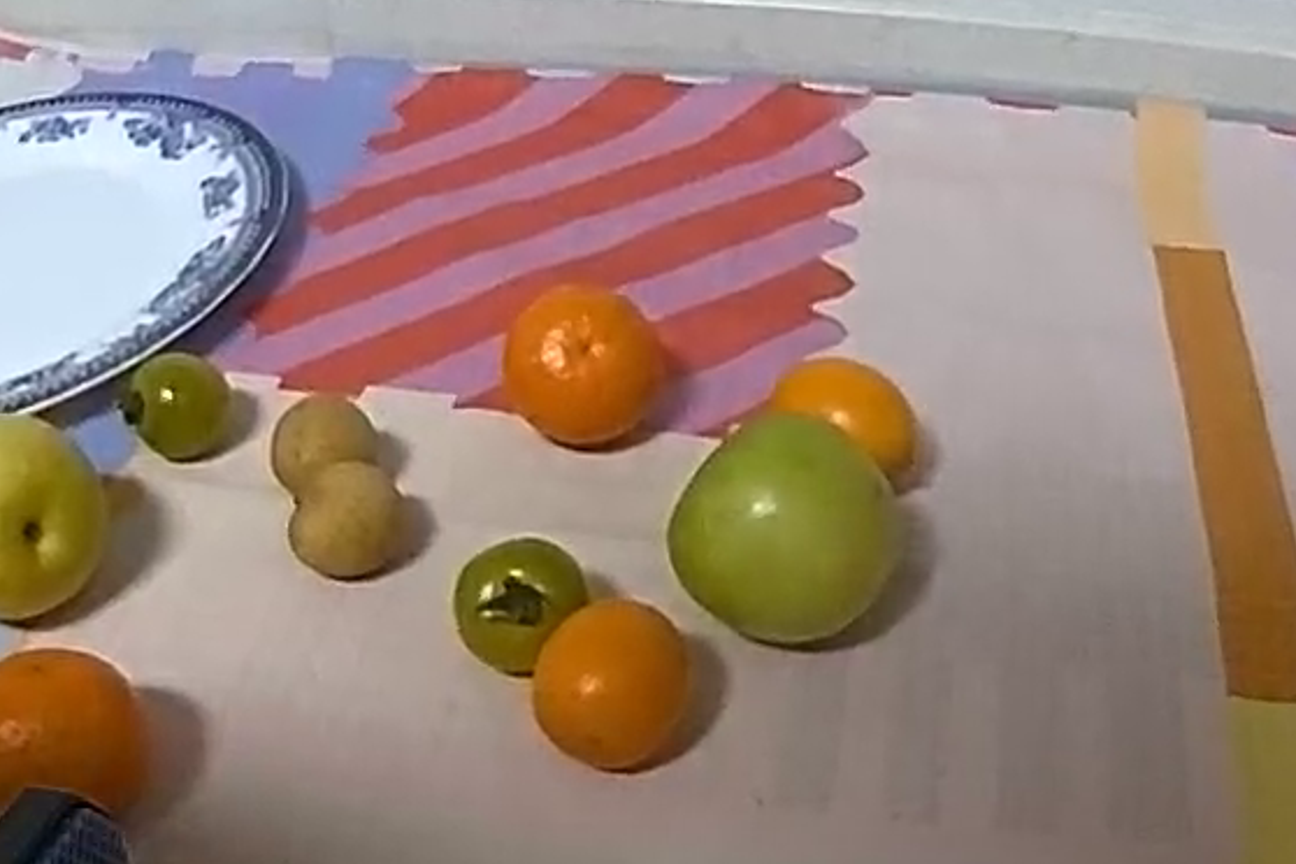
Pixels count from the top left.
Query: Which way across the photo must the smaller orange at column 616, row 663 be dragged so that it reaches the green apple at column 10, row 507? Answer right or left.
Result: Left.
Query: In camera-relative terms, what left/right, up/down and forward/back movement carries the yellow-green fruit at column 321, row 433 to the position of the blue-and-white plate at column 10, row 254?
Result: Left by 14.7 cm / up by 5.6 cm / forward by 10.7 cm.
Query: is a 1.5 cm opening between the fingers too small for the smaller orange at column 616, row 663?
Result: Yes.
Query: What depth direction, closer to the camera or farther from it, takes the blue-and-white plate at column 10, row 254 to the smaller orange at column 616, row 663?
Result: Closer.
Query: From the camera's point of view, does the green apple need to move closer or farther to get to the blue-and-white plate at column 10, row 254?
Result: Farther.
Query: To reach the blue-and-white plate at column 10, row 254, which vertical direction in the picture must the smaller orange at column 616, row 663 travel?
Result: Up.
